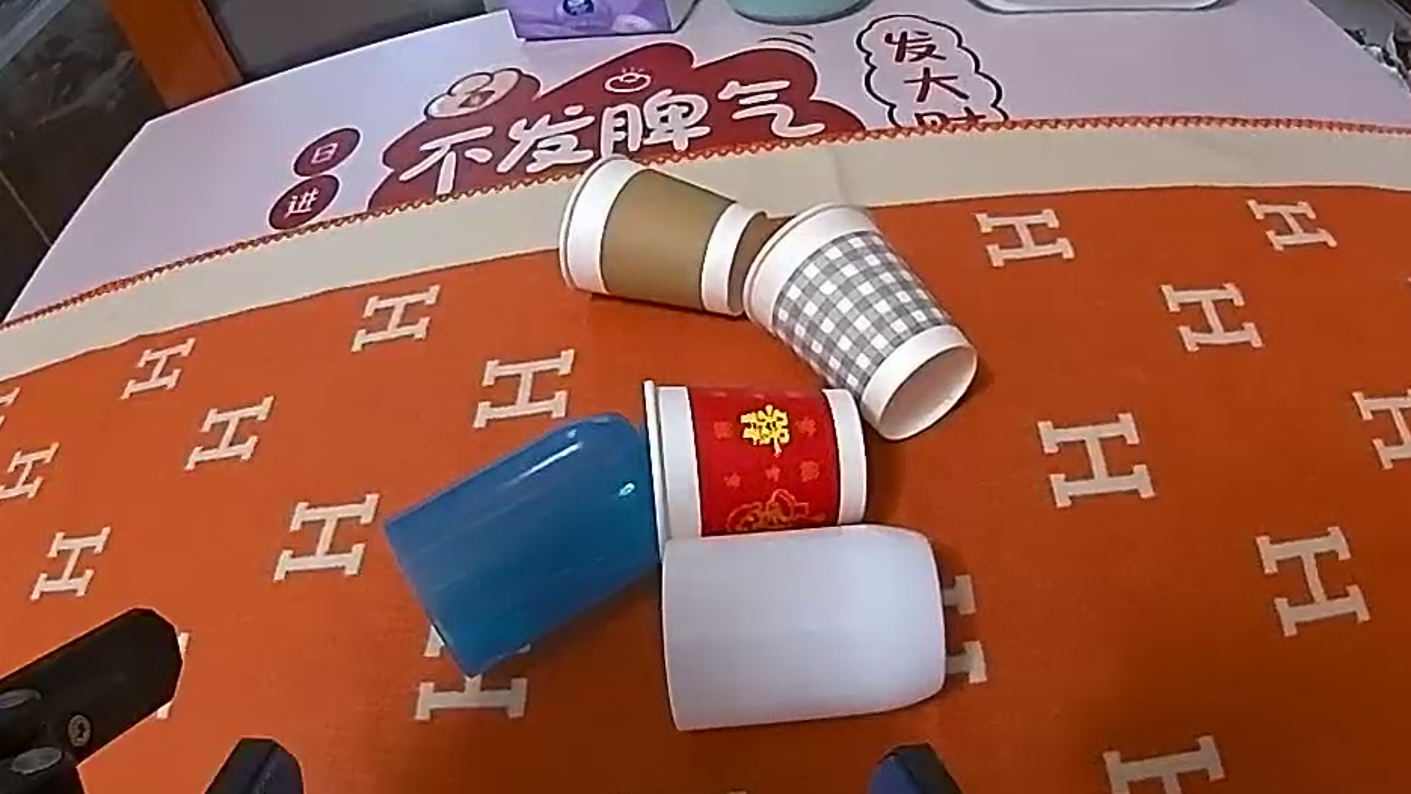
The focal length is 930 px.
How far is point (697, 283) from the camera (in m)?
0.422
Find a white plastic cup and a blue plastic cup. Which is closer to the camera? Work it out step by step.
White plastic cup: pixel (794, 627), depth ~ 29.1 cm
Blue plastic cup: pixel (522, 533), depth ~ 34.1 cm
Depths: 29.1 < 34.1
Closer to the camera: white plastic cup
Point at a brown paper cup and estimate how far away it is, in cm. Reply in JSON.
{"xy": [658, 234], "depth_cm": 42.1}
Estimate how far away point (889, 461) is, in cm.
37.8
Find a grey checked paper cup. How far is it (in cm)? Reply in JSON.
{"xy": [862, 317], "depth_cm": 35.3}
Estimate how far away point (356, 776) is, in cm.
35.8
